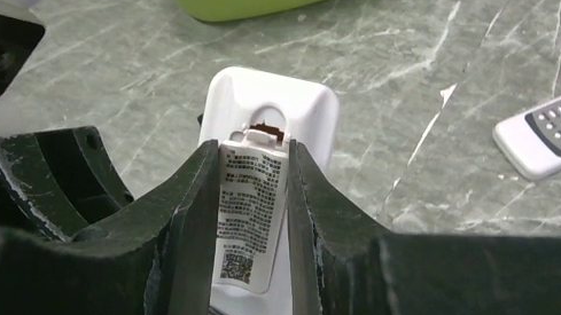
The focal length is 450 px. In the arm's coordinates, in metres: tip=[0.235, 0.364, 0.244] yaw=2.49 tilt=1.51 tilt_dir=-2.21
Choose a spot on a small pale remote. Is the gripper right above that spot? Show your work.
Small pale remote: at (548, 139)
Going straight down, the gripper lands at: (253, 153)
Gap right in the image ≈ 0.197 m
Gap up in the image ≈ 0.118 m
Image right, in the arm's axes = (cos(yaw), sin(yaw)) = (cos(2.49), sin(2.49)) = (-0.795, 0.606)
Image up, in the arm's axes = (-sin(yaw), cos(yaw)) = (-0.606, -0.795)
Move = gap right · image right + gap up · image up = 0.197 · (-0.795, 0.606) + 0.118 · (-0.606, -0.795) = (-0.228, 0.026) m
Target = tip + move = (0.235, 0.364) + (-0.228, 0.026) = (0.007, 0.390) m
Distance to move = √((-0.228)² + 0.026²) = 0.229 m
Lined up (within 0.02 m)? 0.229 ≥ 0.02, so no
